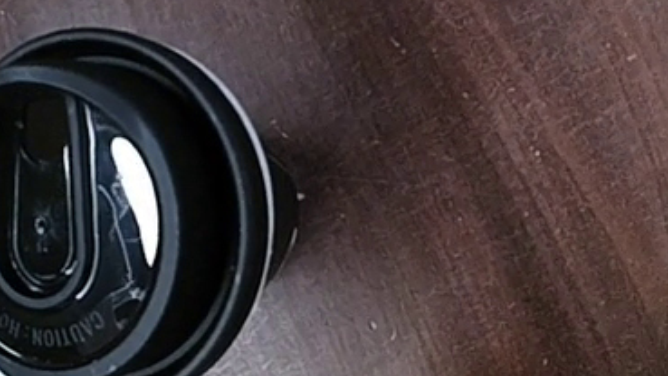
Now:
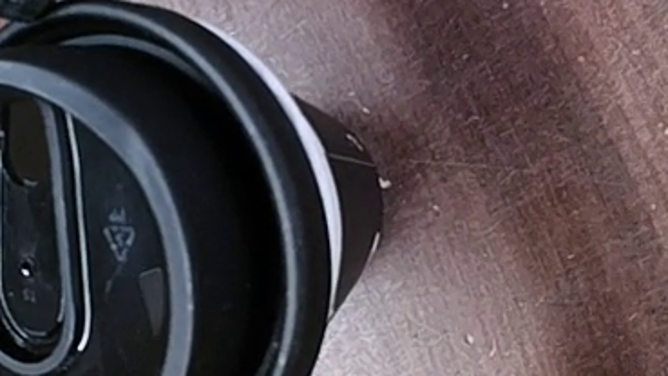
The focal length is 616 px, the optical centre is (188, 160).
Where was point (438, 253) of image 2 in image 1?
[345, 254]
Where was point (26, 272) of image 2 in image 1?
[40, 229]
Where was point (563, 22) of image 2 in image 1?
[451, 65]
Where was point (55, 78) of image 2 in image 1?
[78, 78]
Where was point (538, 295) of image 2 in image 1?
[430, 287]
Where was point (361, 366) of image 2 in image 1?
[281, 351]
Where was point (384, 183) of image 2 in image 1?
[300, 196]
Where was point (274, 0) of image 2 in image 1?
[210, 42]
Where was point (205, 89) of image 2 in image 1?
[180, 99]
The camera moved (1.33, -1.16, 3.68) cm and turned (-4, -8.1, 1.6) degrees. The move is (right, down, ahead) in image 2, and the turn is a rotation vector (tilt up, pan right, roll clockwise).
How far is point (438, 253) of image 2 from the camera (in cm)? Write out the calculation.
In image 1: (345, 254)
Lens distortion: too large to triangulate
Depth ≈ 18.0 cm
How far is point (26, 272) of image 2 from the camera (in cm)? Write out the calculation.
In image 1: (40, 229)
Lens distortion: small
Without the rotation = (40, 229) rotated by (4, 8.1, -1.6) degrees = (132, 187)
Shift in x = 132 - 26 = 106 px
Pixels from centre = 132 - 188 = -56 px
Depth = (focal length * move right - pixels from centre * move ahead) / shift = (616 * 1.33 - (-56) * 3.68) / 106 = (819.28 - (-206.08)) / 106 = 1025.36 / 106 = 9.7 cm
